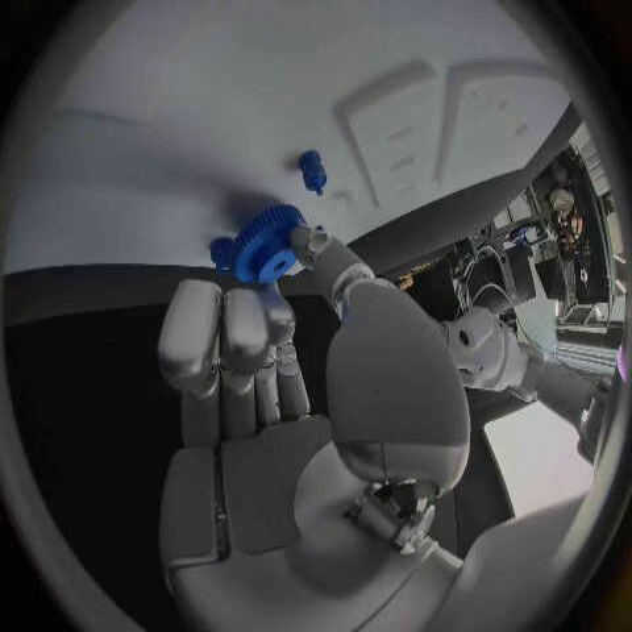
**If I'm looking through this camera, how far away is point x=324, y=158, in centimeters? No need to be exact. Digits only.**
9

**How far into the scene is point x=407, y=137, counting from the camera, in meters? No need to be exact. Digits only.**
0.08

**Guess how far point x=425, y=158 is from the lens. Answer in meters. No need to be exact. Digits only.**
0.10

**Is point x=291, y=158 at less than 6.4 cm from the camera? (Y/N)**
N.

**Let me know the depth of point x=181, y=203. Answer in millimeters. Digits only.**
82

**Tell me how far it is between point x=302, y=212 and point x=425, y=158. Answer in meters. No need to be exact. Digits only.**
0.11

